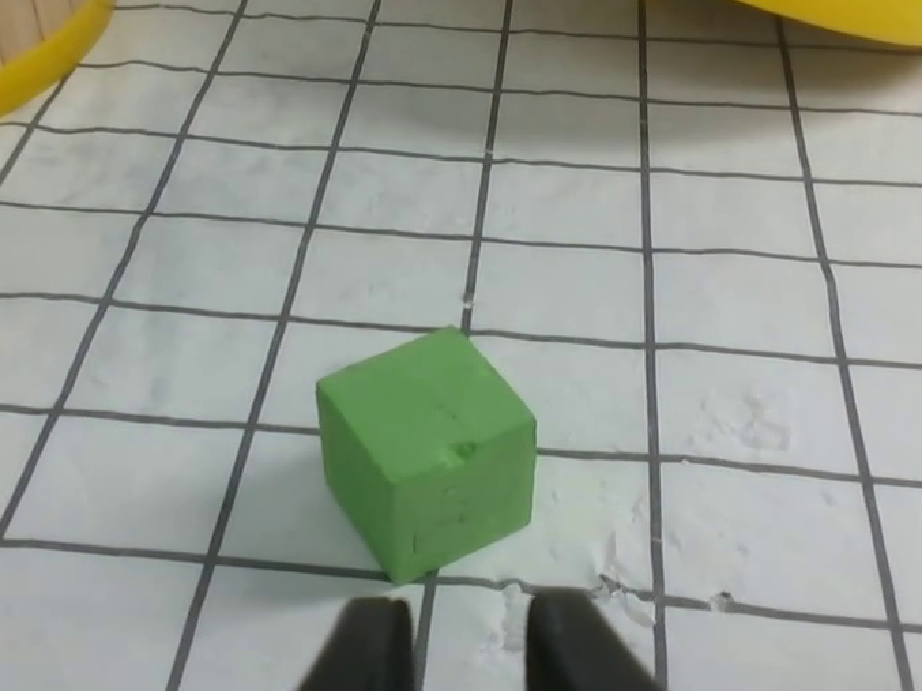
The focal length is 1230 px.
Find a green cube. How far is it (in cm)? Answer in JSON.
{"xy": [429, 450], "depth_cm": 25.1}
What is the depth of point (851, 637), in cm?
26.2
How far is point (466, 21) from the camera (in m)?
0.458
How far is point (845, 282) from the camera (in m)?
0.348
